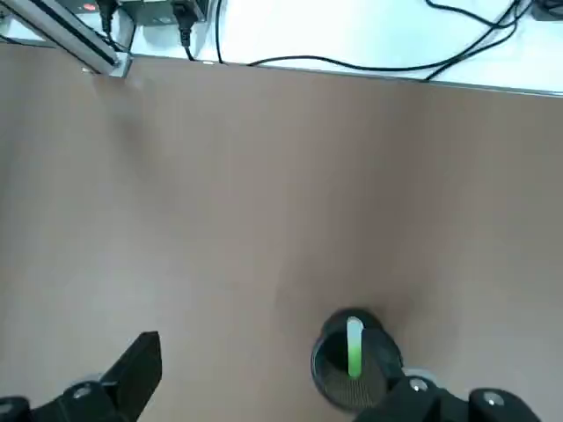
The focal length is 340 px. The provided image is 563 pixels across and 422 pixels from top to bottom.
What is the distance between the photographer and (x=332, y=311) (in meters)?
0.438

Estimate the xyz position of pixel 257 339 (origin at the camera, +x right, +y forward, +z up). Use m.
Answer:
(-0.034, 0.452, -0.169)

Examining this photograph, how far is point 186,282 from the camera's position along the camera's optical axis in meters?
0.480

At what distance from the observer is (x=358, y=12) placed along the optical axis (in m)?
0.484

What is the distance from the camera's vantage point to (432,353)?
409 mm

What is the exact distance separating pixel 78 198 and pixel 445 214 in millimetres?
535

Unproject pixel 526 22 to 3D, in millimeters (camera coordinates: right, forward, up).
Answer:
(317, 440, 247)

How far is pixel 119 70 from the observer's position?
0.537 meters

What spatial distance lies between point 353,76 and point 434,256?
26.4 cm

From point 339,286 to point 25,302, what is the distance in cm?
48.2

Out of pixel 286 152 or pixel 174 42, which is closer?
pixel 286 152

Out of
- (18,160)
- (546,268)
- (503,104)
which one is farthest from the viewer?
(18,160)

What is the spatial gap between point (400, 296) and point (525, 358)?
15.1 cm

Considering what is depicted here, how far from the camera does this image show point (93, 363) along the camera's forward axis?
49.1cm

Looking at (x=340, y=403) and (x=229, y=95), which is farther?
(x=229, y=95)

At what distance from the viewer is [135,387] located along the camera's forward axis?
0.379 feet

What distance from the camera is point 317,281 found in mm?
446
